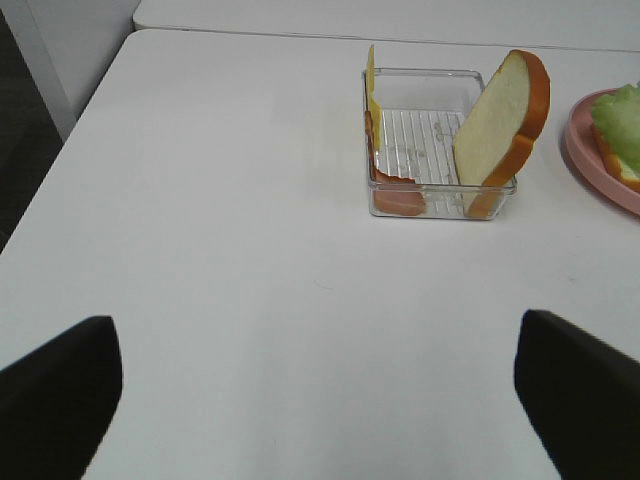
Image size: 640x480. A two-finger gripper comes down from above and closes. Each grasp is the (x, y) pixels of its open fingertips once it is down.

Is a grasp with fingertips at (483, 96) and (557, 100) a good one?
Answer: Yes

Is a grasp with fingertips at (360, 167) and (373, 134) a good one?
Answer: No

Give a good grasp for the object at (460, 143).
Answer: [[340, 149], [393, 150]]

